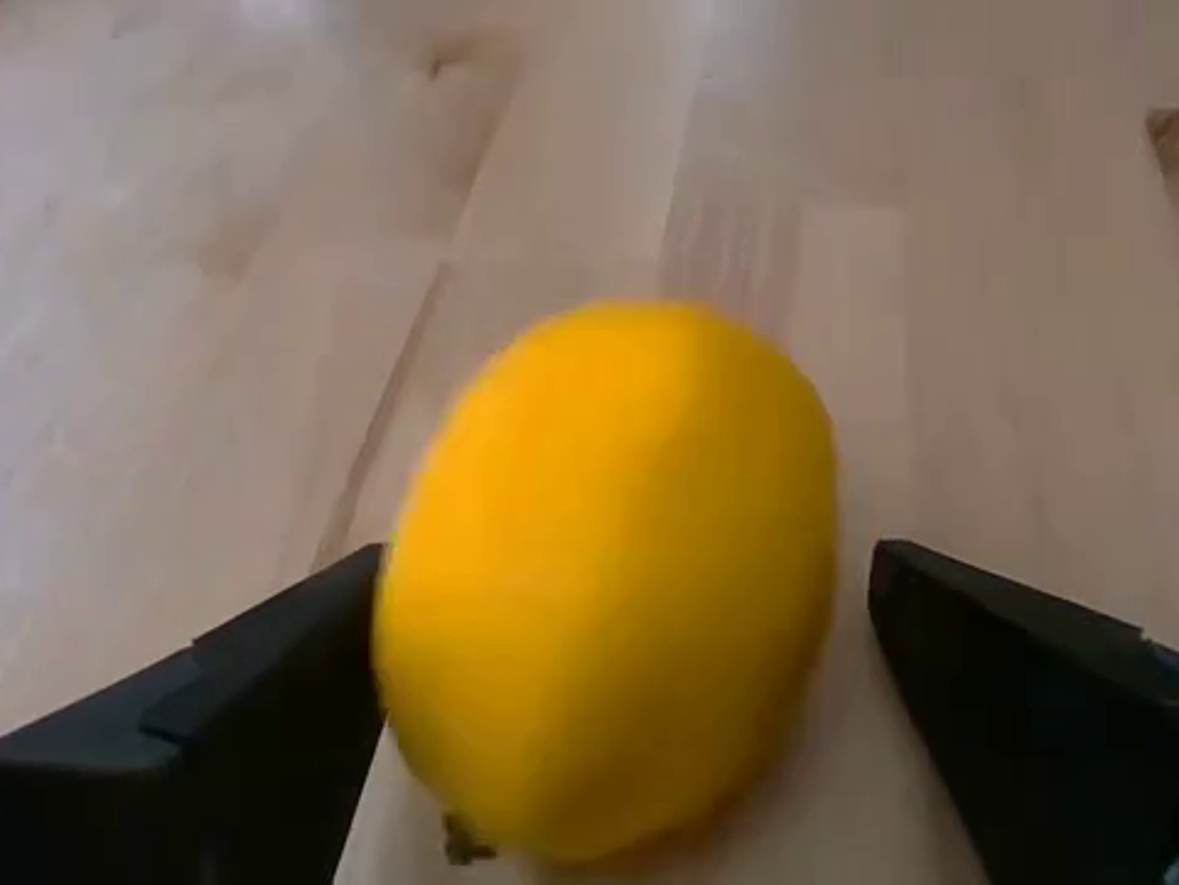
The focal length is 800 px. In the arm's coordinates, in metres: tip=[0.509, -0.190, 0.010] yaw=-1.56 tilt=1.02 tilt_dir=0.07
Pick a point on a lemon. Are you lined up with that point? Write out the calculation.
Lemon: pixel (605, 578)
Spot straight below the gripper: (635, 590)
Gap right in the image ~ -0.002 m
Gap up in the image ~ -0.015 m
Image right, in the arm's axes = (cos(yaw), sin(yaw)) = (cos(-1.56), sin(-1.56)) = (0.011, -1.000)
Image up, in the arm's axes = (-sin(yaw), cos(yaw)) = (1.000, 0.011)
Move = gap right * image right + gap up * image up = -0.002 * (0.011, -1.000) + (-0.015) * (1.000, 0.011) = (-0.015, 0.002) m
Target = tip + move = (0.509, -0.190) + (-0.015, 0.002) = (0.494, -0.188) m
Distance to move = sqrt((-0.015)**2 + 0.002**2) = 0.015 m
Lined up (within 0.02 m)? 0.015 < 0.02, so yes
